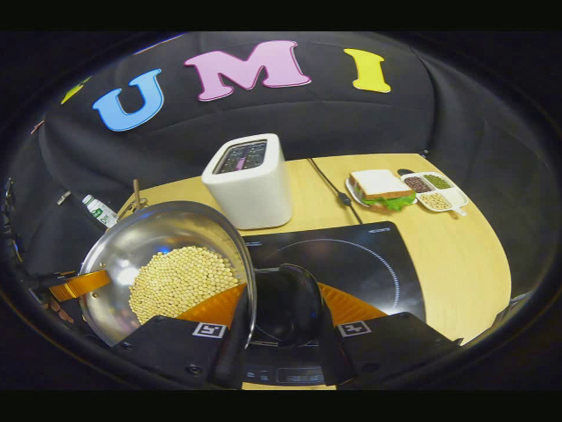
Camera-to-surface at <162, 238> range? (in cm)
about 20.4 cm

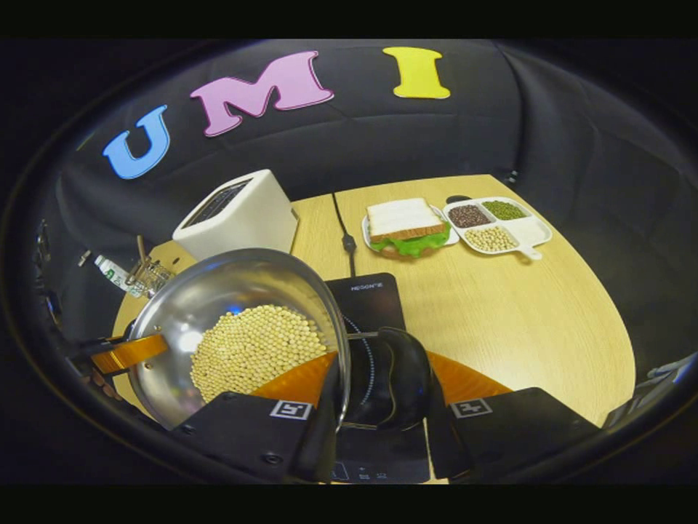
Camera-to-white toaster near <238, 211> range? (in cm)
about 23.6 cm

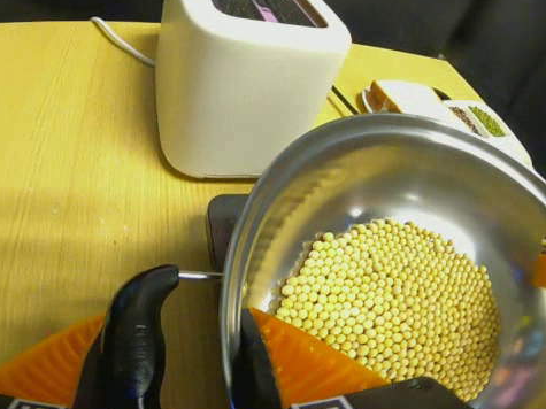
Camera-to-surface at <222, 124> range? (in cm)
about 26.0 cm

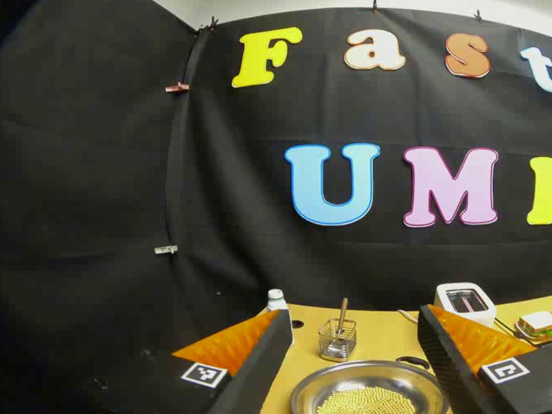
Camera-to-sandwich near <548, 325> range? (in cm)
about 32.9 cm

